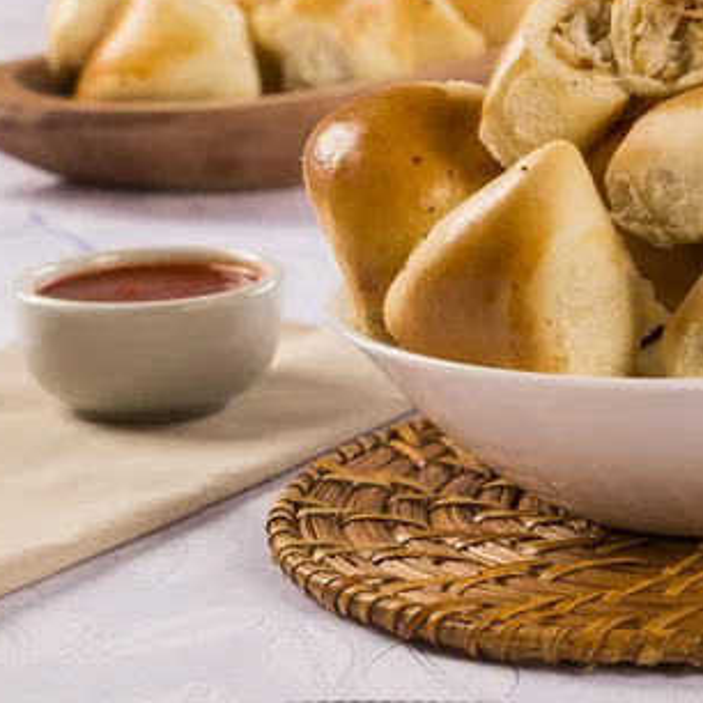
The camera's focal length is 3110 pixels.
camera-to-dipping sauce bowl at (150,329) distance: 89 centimetres
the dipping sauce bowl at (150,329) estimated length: 7 centimetres
